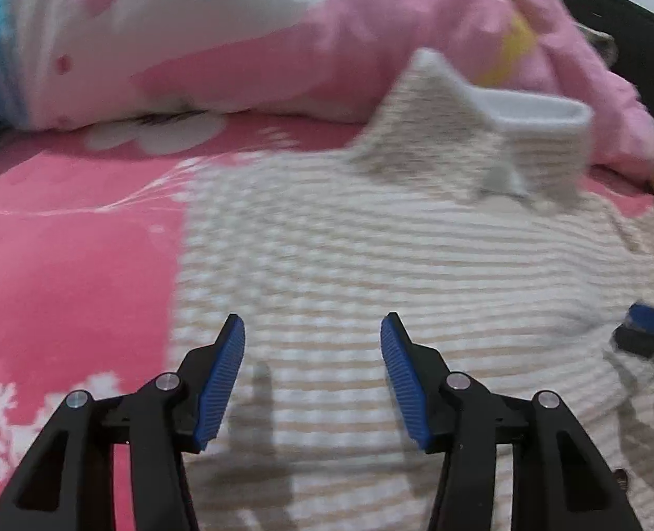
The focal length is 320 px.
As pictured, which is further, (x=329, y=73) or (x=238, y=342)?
(x=329, y=73)

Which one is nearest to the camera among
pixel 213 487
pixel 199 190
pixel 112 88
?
pixel 213 487

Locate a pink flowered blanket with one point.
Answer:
(40, 249)

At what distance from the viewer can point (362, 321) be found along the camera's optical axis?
0.17 meters

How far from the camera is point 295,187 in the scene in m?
0.23

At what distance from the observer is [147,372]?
149 millimetres

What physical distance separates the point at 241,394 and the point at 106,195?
0.732ft

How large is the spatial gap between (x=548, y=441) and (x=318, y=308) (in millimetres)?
131

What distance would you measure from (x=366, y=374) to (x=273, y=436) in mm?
54

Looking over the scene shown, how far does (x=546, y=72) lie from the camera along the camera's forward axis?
0.25 m

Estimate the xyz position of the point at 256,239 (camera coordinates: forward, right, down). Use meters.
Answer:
(0.187, -0.042, -0.015)

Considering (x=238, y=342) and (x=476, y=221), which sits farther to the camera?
(x=476, y=221)

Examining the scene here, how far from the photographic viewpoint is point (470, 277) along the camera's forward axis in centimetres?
19.6

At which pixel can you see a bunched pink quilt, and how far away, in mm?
(312, 30), 206 mm

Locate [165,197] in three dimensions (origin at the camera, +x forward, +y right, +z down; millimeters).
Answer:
(236, -132, -55)

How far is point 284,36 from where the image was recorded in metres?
0.21

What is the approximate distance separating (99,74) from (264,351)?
0.984 ft

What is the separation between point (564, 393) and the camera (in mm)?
145

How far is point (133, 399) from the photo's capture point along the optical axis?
0.07 meters
